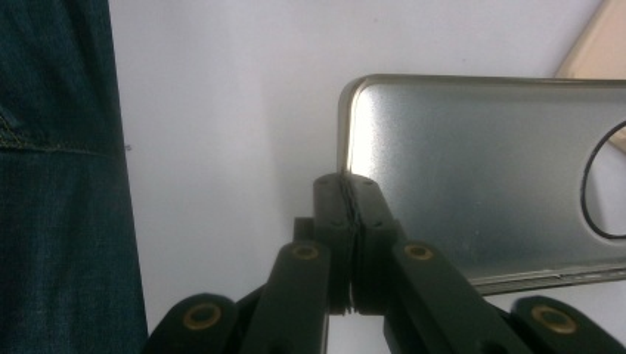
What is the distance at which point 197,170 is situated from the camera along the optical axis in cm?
16.8

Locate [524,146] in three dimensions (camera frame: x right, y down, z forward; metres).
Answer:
(0.100, -0.014, 0.150)

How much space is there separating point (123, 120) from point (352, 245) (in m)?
0.15

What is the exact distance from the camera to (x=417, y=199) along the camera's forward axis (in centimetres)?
13.8

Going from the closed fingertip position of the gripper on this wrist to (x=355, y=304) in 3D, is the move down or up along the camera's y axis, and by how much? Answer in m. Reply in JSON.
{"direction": "down", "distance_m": 0.025}

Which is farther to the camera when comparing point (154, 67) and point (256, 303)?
point (154, 67)

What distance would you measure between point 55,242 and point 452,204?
232mm

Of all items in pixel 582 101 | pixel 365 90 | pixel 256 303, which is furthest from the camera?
pixel 582 101

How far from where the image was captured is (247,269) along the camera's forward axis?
164mm

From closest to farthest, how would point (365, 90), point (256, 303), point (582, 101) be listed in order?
point (256, 303)
point (365, 90)
point (582, 101)

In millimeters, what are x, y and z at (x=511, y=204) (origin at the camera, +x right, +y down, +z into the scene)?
(97, 13, 155)

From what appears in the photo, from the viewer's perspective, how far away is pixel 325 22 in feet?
0.59

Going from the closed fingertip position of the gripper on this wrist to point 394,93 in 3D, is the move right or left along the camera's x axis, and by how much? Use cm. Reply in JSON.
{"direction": "right", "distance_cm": 2.3}

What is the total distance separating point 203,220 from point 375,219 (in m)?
0.11

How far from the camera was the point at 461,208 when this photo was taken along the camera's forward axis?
0.15 meters

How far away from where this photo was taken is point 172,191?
0.547 ft

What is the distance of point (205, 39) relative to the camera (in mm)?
176

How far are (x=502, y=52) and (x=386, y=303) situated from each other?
17.5cm

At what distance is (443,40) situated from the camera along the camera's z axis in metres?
0.18

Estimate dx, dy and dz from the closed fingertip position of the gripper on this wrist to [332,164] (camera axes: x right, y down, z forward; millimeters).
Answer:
(2, -13, 60)

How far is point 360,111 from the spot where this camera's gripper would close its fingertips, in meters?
0.03

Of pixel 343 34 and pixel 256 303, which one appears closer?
pixel 256 303

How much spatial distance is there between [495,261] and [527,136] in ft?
0.20

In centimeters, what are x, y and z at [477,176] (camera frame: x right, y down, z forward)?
(7.5, 0.0, 14.5)

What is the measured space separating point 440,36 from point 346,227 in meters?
0.16

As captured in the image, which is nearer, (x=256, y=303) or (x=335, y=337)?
(x=256, y=303)

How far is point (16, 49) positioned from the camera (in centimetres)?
21.1
